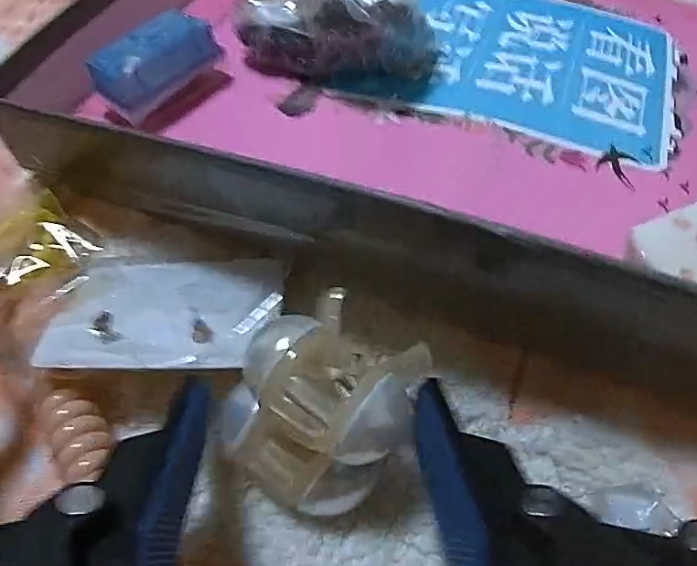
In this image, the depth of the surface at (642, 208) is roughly 5.4 inches.
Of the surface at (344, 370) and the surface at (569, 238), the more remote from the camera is the surface at (569, 238).
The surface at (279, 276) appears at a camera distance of 5.6 inches.
